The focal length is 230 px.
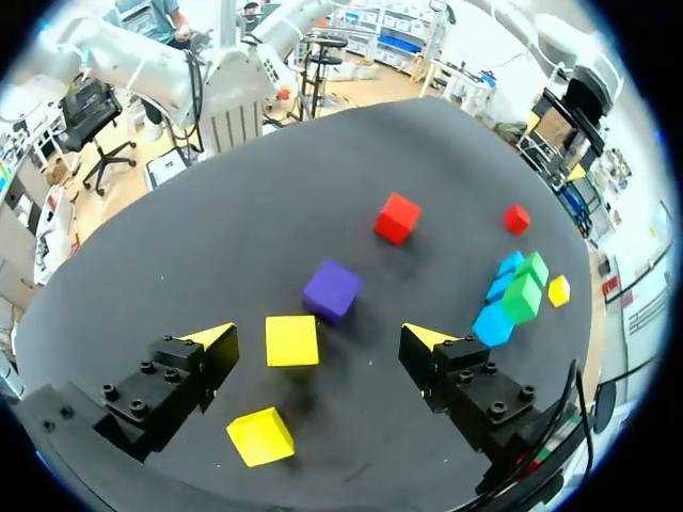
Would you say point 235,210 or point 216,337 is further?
point 235,210

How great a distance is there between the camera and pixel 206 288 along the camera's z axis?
0.531 ft

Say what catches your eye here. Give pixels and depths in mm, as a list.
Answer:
- bench (193, 267): 169 mm

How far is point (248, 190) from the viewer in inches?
8.55

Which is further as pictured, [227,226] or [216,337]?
[227,226]

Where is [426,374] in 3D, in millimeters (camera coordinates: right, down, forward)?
(40, 51, 73)

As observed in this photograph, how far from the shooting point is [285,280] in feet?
0.579

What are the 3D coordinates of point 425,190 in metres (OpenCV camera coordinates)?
(0.122, -0.072, 0.256)

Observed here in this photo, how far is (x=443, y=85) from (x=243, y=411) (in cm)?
397.5

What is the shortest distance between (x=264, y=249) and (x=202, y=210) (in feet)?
0.265

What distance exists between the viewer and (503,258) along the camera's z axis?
0.731ft

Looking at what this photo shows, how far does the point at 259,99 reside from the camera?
0.461 metres

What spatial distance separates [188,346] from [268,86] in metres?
0.570

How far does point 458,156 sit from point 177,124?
1.923 feet

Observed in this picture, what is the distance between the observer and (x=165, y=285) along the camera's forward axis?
156 mm

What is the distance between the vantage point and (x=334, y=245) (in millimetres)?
198

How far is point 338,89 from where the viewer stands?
7.133 ft

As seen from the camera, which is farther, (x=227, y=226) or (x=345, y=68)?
(x=345, y=68)
